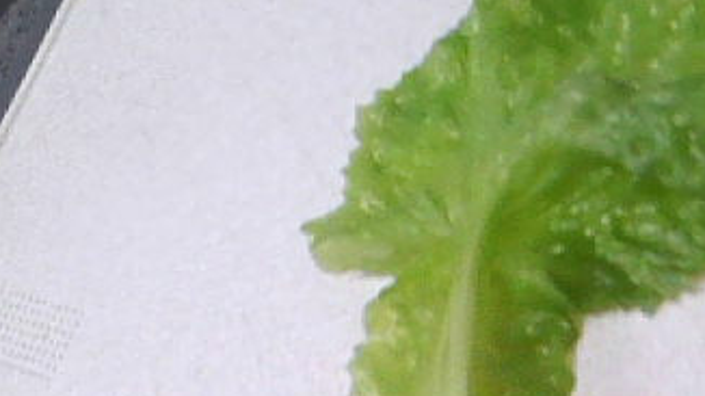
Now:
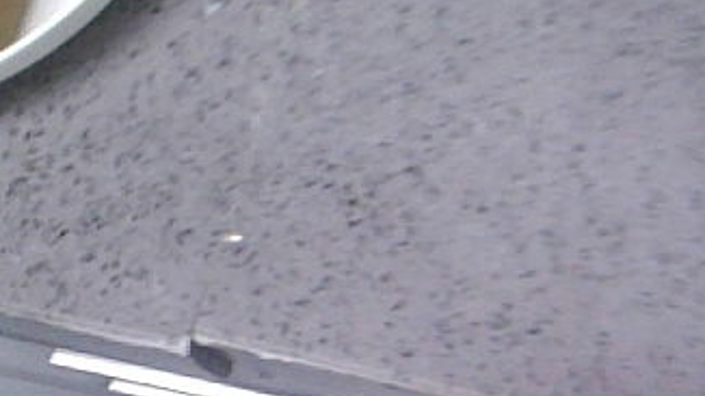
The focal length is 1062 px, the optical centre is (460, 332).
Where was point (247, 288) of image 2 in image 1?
out of view
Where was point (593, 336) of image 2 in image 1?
out of view
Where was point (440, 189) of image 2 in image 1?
out of view
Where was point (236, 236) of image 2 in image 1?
out of view
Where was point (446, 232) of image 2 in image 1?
out of view
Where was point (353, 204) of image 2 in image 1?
out of view
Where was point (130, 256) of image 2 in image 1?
out of view
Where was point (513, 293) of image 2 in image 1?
out of view
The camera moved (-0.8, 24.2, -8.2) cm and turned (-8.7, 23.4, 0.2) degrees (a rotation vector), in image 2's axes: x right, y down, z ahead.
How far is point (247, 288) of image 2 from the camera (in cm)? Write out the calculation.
Same point in image 1: out of view, so can't triangulate
Estimated depth: about 25.9 cm
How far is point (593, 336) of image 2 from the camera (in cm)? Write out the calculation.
Same point in image 1: out of view, so can't triangulate
Estimated depth: about 25.2 cm
